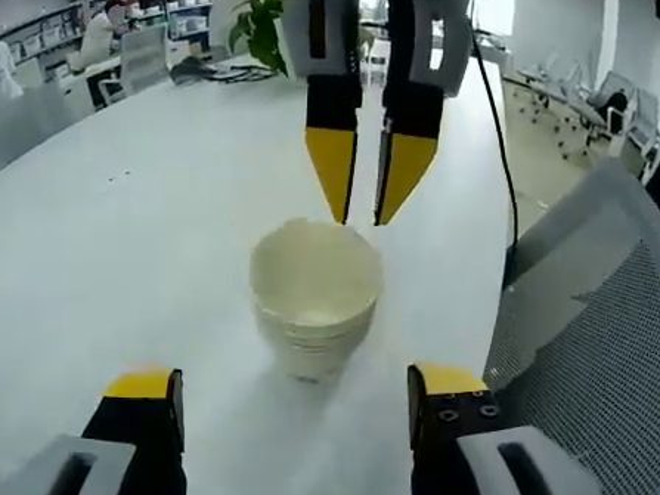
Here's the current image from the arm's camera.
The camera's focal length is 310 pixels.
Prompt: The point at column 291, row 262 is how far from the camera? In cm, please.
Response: roughly 18.2 cm

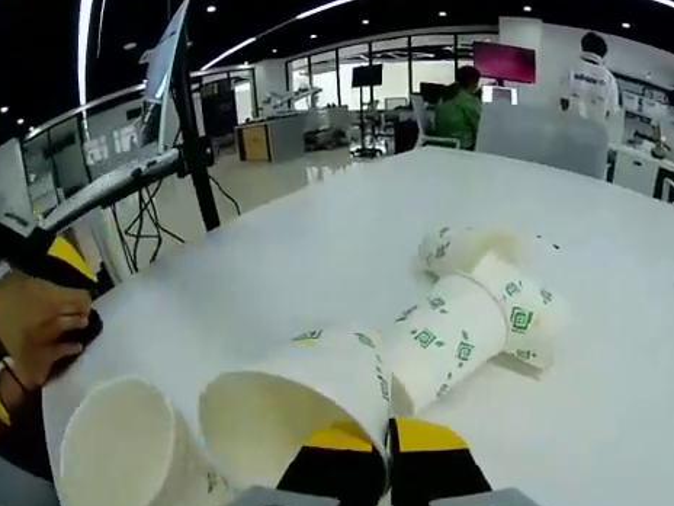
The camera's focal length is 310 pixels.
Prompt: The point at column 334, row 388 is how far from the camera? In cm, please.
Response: roughly 8.8 cm

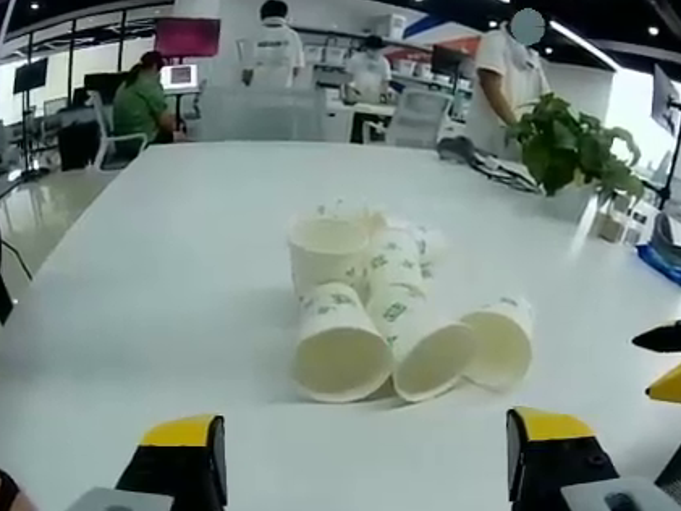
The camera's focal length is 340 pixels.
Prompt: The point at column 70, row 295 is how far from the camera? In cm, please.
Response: roughly 30.5 cm

